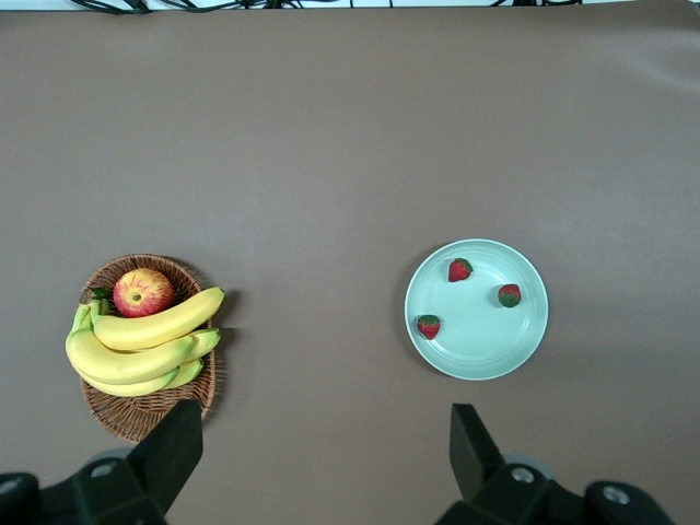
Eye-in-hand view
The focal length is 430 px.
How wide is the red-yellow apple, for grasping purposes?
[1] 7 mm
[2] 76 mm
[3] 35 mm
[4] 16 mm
[2] 76 mm
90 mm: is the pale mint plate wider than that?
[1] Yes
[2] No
[1] Yes
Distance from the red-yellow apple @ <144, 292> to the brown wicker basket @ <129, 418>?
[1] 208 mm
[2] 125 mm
[1] 208 mm
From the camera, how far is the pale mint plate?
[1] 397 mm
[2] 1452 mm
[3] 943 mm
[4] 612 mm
[4] 612 mm
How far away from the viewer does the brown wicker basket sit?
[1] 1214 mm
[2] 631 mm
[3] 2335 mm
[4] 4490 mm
[2] 631 mm
